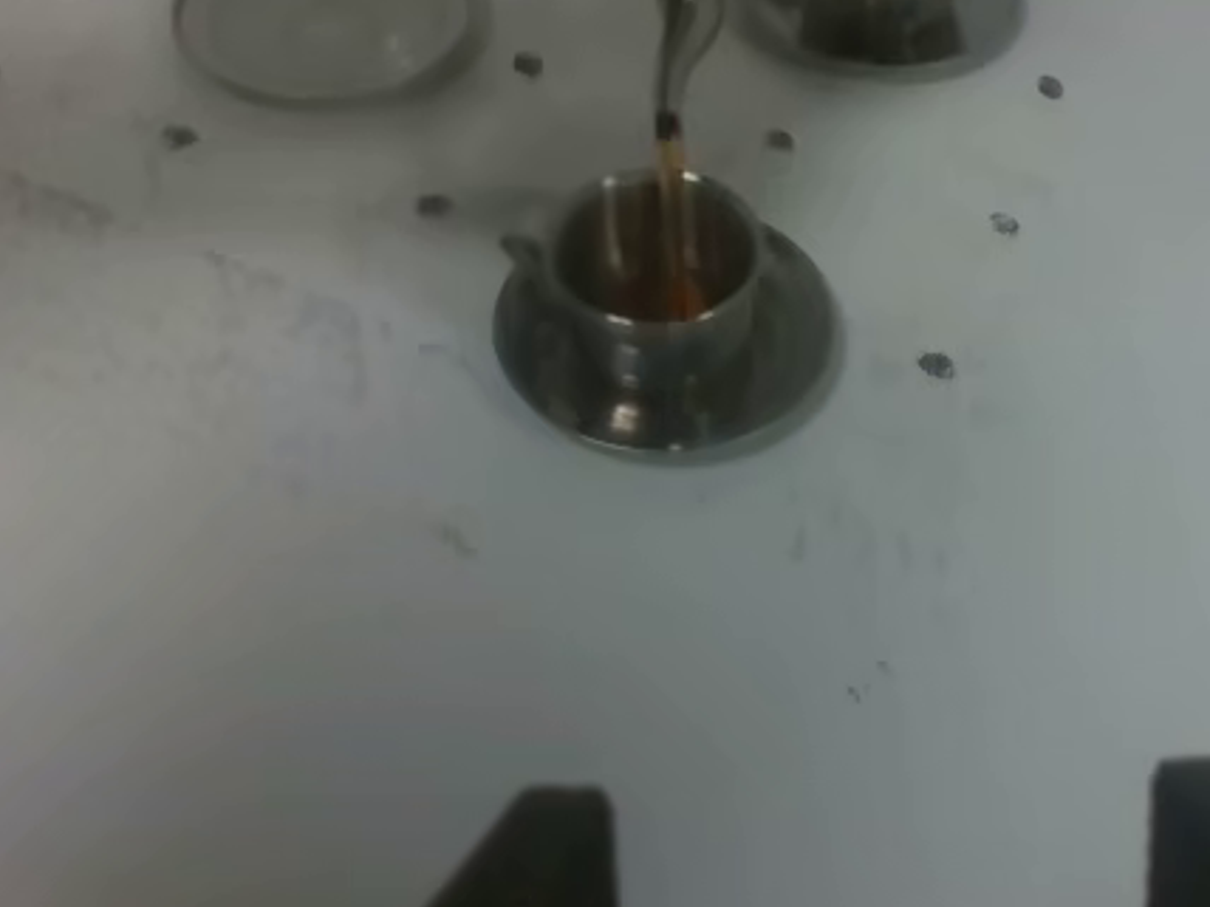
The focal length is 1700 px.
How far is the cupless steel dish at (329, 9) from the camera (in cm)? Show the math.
True span ≈ 9.9 cm
Opposite edges: (173, 8), (484, 8)
Span in the image = 484 − 173 = 311 px
Distance = focal length × true span ÷ span in the image = 1700 × 9.9 ÷ 311 = 54.1 cm
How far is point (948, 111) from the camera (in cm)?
55.5
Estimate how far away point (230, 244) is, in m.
0.498
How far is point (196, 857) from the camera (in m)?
0.106
